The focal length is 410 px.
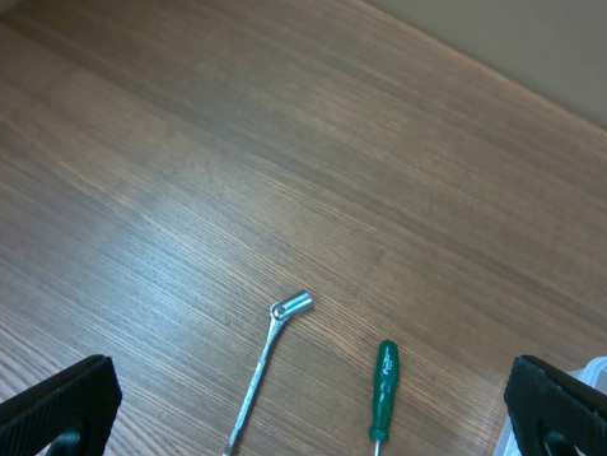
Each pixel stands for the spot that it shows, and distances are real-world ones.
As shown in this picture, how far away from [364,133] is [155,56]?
23.6cm

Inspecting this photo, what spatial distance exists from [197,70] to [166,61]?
36 millimetres

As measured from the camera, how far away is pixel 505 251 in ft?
1.268

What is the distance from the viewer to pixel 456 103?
17.87 inches

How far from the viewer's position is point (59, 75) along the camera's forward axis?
0.422 meters

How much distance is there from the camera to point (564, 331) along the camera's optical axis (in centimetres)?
36.0

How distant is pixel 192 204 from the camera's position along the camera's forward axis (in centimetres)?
37.8

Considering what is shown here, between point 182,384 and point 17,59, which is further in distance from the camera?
point 17,59

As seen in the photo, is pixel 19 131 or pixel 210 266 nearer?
pixel 210 266

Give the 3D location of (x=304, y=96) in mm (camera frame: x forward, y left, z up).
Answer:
(439, -2, 140)

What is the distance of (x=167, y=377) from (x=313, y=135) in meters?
0.259

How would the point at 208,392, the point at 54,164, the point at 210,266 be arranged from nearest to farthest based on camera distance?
the point at 208,392 < the point at 210,266 < the point at 54,164

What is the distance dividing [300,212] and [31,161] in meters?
0.250

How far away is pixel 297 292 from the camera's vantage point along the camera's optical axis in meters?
0.353

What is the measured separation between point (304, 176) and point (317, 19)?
21.4cm

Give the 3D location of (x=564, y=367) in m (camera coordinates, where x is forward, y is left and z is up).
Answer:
(0.347, -0.226, -0.121)

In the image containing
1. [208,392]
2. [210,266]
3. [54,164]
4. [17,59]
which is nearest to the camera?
[208,392]

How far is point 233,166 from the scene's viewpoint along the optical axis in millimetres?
398

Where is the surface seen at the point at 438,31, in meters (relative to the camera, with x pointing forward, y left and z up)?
(0.487, -0.161, 0.235)

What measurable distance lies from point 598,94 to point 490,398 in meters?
0.350

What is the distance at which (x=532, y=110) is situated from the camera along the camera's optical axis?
460 mm

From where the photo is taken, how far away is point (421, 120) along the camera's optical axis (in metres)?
0.441

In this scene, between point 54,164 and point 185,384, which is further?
point 54,164
